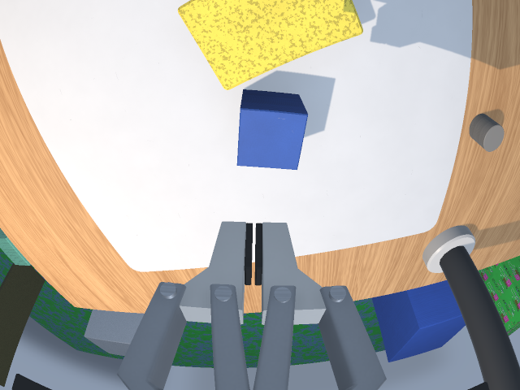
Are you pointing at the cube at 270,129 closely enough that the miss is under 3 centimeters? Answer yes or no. Yes.
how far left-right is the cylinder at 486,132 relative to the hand About 22.7 centimeters to the right, I think.
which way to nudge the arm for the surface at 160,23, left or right It's left for the surface at 160,23.
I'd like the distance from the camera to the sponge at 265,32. Its depth is about 14.9 centimeters.
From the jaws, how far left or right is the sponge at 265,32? Maybe 0.5 centimeters to the right.
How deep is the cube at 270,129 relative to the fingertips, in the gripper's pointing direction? 10.2 centimeters.
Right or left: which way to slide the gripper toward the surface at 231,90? Going by the photo, left.
